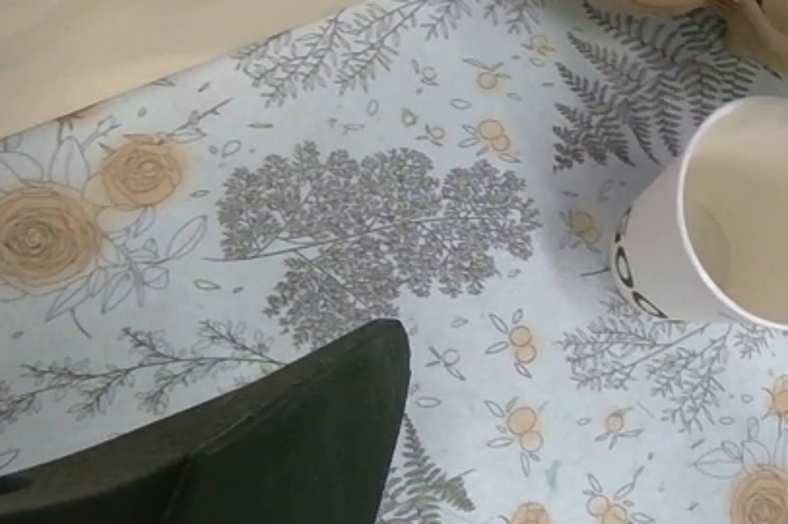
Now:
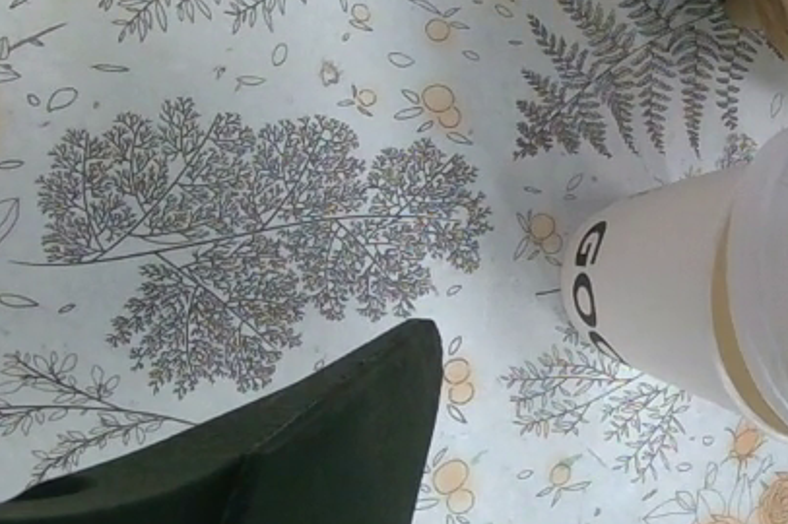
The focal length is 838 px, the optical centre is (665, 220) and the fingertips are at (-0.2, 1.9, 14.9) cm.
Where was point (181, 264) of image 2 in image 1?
[311, 258]
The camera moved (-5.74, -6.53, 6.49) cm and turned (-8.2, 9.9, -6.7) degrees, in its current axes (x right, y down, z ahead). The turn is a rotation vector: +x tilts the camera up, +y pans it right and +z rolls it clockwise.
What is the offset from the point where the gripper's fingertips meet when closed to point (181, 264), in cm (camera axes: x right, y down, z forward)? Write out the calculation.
Match in image 1: (311, 258)
Lens distortion: small
Corrected for the turn = (311, 258) rotated by (8.2, -9.9, 6.7) degrees = (126, 80)
Shift in y = 80 - 264 = -184 px
Pixels from centre = 80 - 220 = -140 px
Depth = (focal length * move down - pixels from centre * move ahead) / shift = (838 * (-6.53) - (-140) * 6.49) / (-184) = (-5472.14 - (-908.6)) / (-184) = -4563.54 / (-184) = 24.8 cm
Right of the camera ~ -14.5 cm
Down from the camera ~ 1.3 cm
From the fingertips = (right, down, depth) - fingertips = (-14.5, 1.3, 24.8) - (-0.2, 1.9, 14.9) = (-14.3, -0.6, 9.9) cm
Between the fingers? no
